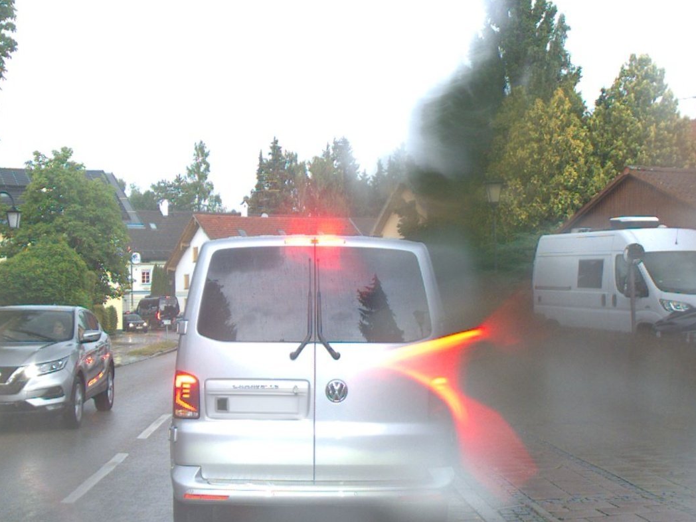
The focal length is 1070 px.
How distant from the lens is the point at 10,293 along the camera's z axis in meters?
44.3

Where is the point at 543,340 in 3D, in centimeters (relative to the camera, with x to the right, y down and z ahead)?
(393, 153, 2171)

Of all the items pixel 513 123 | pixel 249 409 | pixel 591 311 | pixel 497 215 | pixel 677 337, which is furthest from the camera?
pixel 513 123

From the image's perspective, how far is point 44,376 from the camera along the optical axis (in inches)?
532

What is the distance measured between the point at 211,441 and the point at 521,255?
21.6 m

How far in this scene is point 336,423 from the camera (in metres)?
6.48

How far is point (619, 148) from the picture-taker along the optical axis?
2858 centimetres

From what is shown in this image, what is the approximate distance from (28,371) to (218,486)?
7853mm

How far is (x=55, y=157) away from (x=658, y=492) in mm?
47875

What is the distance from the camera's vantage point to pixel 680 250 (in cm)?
1984

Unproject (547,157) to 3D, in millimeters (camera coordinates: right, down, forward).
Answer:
(5173, -2560, 28224)

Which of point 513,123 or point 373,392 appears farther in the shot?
point 513,123

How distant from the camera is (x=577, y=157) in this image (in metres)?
28.1

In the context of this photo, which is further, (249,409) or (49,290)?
(49,290)

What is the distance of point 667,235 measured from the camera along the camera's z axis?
2013cm

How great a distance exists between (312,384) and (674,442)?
700 cm

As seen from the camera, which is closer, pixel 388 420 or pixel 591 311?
pixel 388 420

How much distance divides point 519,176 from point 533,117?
155cm

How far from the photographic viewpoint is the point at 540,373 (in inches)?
861

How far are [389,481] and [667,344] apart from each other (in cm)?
901

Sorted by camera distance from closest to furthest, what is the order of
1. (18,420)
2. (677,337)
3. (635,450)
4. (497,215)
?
1. (635,450)
2. (18,420)
3. (677,337)
4. (497,215)

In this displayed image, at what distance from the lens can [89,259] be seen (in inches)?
2069

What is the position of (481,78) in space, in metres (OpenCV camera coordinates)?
(3.88, -5.06, 31.57)
